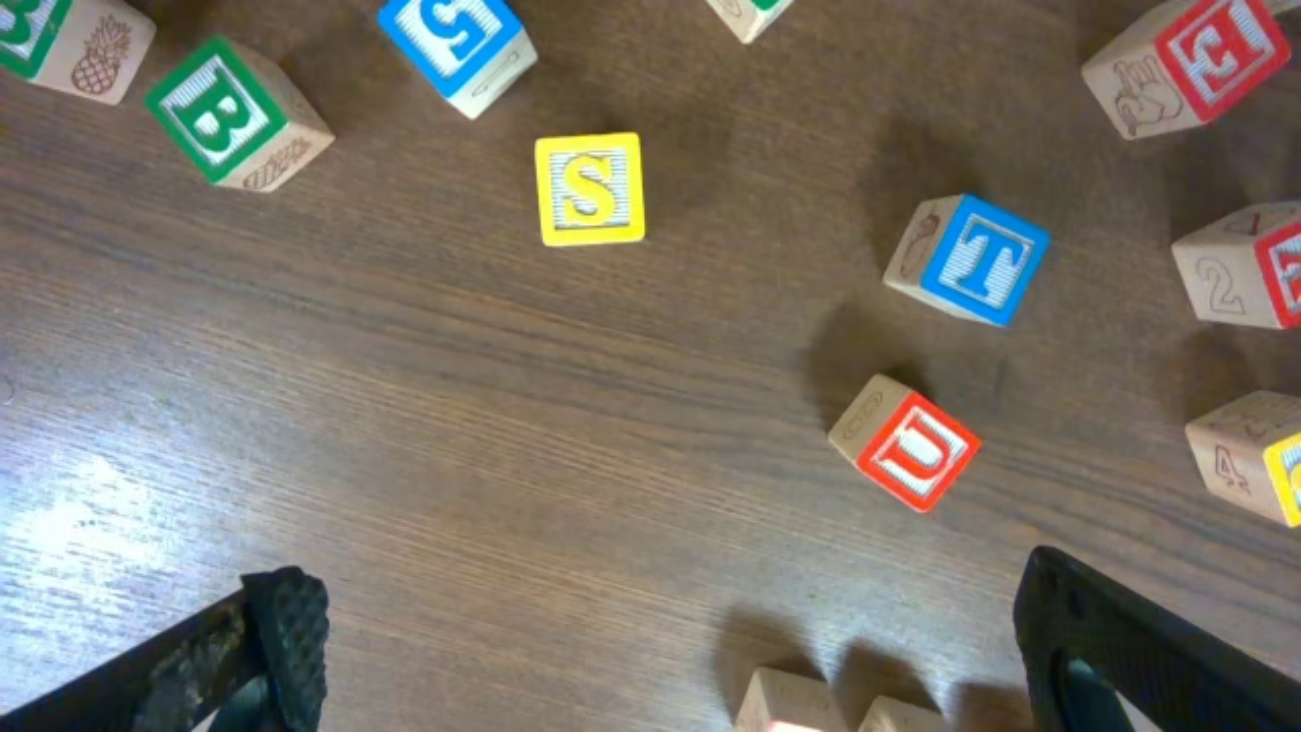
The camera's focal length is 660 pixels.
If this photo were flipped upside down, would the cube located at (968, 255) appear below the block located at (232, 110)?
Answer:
no
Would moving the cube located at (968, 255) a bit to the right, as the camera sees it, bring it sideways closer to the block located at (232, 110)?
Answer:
no
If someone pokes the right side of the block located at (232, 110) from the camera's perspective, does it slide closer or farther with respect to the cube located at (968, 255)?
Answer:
farther
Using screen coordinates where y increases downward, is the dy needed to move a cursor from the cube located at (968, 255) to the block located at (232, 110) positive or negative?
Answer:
negative
